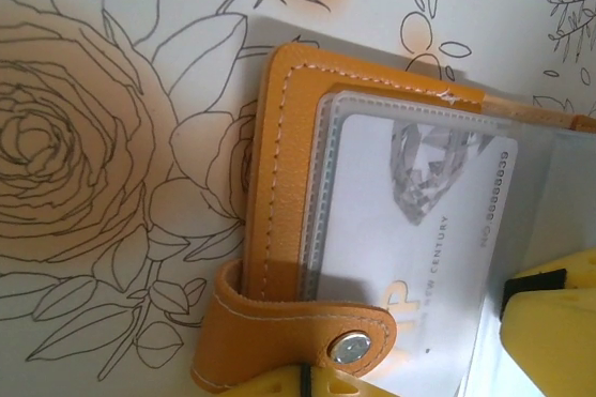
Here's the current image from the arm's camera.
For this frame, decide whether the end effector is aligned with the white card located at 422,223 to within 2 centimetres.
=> no
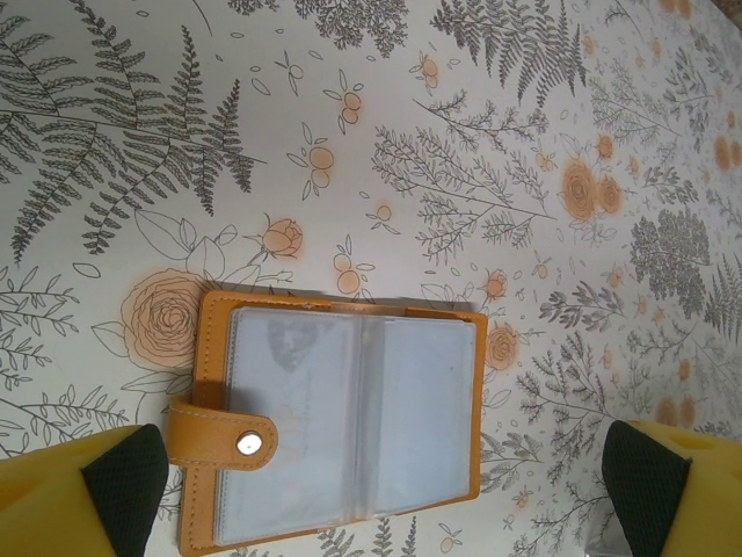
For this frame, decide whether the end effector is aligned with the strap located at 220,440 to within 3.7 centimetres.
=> no
